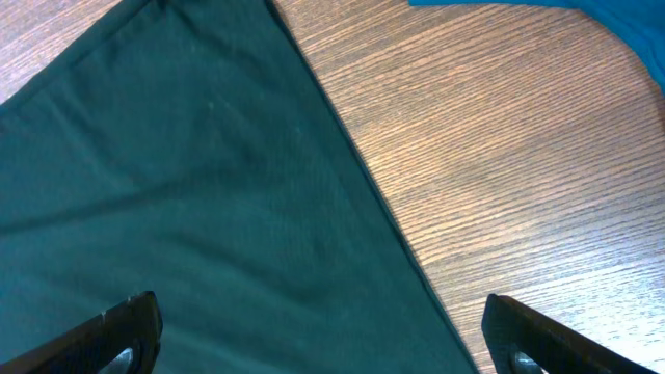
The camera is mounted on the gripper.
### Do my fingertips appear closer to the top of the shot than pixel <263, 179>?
No.

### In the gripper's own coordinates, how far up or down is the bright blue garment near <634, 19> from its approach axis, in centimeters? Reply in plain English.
7.8 cm up relative to the gripper axis.

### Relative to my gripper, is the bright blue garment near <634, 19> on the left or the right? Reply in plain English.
It's right for the bright blue garment near <634, 19>.

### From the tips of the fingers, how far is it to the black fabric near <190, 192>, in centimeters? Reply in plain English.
That's about 19.1 cm.

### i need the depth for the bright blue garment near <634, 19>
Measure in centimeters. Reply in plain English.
The bright blue garment near <634, 19> sits about 18.1 cm away.

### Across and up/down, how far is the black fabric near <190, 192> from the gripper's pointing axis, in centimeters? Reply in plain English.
To line the gripper up with the black fabric near <190, 192> in its own frame, it should move 10.5 cm left and 3.8 cm down.

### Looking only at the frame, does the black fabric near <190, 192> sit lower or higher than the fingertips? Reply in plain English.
The black fabric near <190, 192> is higher in the frame.

